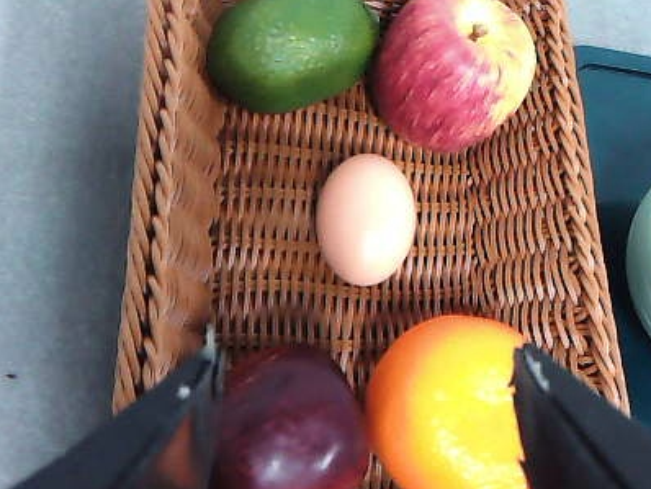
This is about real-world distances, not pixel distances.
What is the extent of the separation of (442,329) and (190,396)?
195mm

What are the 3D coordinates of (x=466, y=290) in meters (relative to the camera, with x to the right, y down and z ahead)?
(0.069, 0.022, 0.358)

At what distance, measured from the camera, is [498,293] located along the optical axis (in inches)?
13.77

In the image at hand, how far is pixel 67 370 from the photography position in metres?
0.310

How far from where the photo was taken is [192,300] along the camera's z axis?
0.297m

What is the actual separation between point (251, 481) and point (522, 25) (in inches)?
8.87

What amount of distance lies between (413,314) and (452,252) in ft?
0.126

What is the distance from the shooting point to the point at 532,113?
35.5 cm

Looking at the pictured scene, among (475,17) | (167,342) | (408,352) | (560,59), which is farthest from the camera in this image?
(560,59)

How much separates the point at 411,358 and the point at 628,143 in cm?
22.6

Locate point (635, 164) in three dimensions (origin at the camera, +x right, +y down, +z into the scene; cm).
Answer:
(18.1, -4.7, 42.3)

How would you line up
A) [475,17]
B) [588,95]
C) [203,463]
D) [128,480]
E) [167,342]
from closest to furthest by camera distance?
[128,480], [203,463], [167,342], [475,17], [588,95]

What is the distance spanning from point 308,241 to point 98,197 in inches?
3.68

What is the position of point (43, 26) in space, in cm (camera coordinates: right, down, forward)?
(-13.0, -10.1, 34.7)

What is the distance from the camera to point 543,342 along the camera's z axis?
0.329m

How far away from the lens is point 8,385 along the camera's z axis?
0.303 metres

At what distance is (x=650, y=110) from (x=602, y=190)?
0.070 metres

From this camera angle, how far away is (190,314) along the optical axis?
0.296 meters

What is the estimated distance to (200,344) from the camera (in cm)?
31.1

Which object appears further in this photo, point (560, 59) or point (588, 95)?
point (588, 95)

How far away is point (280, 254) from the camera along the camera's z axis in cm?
33.6

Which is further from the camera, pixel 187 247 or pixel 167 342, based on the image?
pixel 187 247
